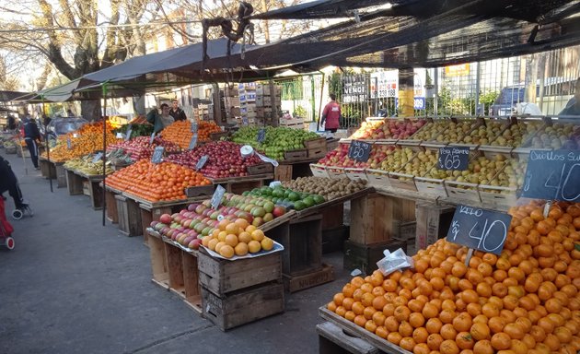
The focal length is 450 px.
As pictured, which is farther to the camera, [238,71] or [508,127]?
[238,71]

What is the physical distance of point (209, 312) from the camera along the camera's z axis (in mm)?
4242

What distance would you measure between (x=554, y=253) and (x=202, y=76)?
8.75 m

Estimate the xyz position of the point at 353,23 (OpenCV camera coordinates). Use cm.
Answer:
(64, -154, 448)

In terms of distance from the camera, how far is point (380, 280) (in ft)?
10.2

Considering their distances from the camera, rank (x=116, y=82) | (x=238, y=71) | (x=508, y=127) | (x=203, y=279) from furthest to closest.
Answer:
1. (x=238, y=71)
2. (x=116, y=82)
3. (x=508, y=127)
4. (x=203, y=279)

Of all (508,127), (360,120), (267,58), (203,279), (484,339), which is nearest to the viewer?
(484,339)

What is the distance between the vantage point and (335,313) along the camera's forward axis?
10.1 feet

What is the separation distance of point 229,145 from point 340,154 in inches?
120

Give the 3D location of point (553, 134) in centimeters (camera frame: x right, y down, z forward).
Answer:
(273, -44, 462)

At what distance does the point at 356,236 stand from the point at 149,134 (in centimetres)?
929

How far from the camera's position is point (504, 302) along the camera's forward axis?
2613mm

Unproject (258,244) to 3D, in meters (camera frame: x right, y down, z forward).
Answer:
(-0.29, 0.62, 4.11)

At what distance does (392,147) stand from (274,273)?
2.61m

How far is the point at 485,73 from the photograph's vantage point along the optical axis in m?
13.9

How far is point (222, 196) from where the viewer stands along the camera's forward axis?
5223 millimetres

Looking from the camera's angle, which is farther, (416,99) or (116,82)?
(416,99)

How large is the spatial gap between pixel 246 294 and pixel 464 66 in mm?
13042

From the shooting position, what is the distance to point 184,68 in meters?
8.04

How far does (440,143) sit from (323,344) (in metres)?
3.19

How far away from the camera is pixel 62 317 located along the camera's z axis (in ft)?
14.9

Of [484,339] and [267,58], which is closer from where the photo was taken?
[484,339]

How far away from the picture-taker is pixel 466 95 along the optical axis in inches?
549
